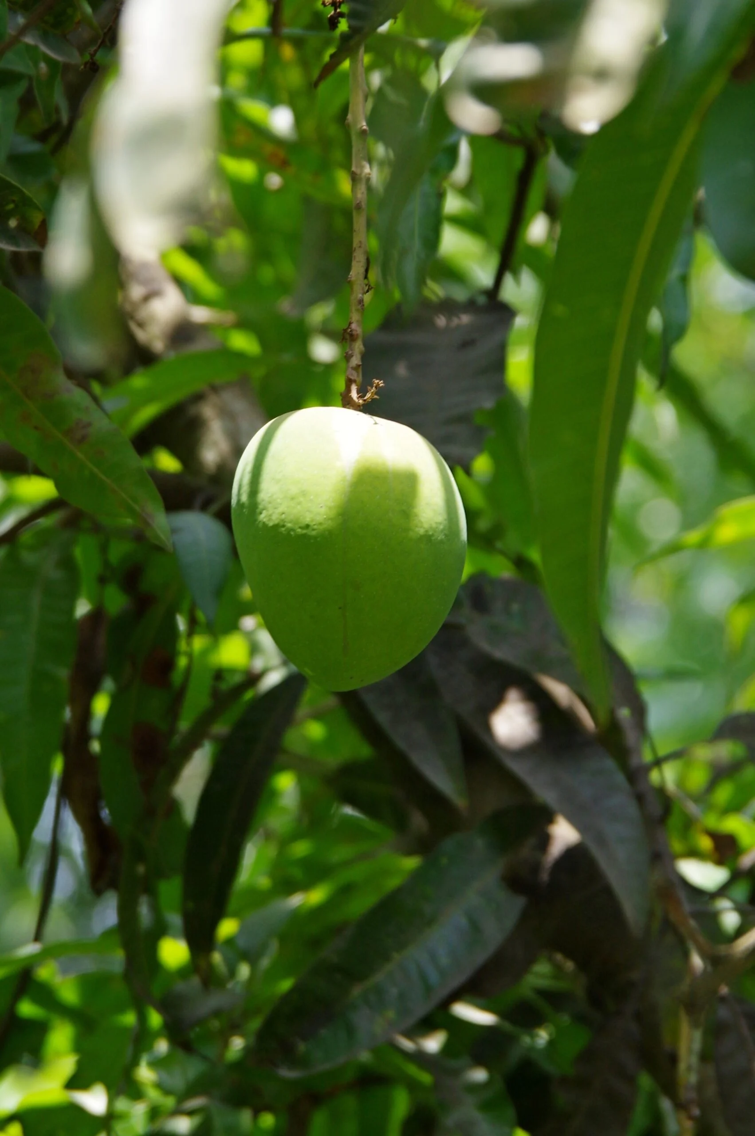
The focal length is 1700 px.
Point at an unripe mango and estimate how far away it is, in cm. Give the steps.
Location: (349, 541)
Edge pixels: (319, 407), (376, 680)
Span in the image = √((376 − 319)² + (680 − 407)²) = 279 px
Actual span ≈ 9.2 cm
Depth = focal length × actual span / span in the image = 1700 × 9.2 / 279 = 56.1 cm
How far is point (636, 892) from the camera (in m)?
0.73
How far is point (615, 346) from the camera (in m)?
0.49
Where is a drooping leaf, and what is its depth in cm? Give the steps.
Location: (548, 763)
Edge pixels: (439, 633), (648, 894)
Span in the image = √((648 − 439)² + (894 − 633)²) = 334 px
Actual span ≈ 15.4 cm
Depth = focal length × actual span / span in the image = 1700 × 15.4 / 334 = 78.4 cm
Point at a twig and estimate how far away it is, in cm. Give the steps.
Location: (358, 238)
Edge pixels: (354, 409), (361, 48)
Span in the image = √((361 − 354)² + (409 − 48)²) = 361 px
Actual span ≈ 12.0 cm
Depth = focal length × actual span / span in the image = 1700 × 12.0 / 361 = 56.5 cm
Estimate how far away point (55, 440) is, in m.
0.64
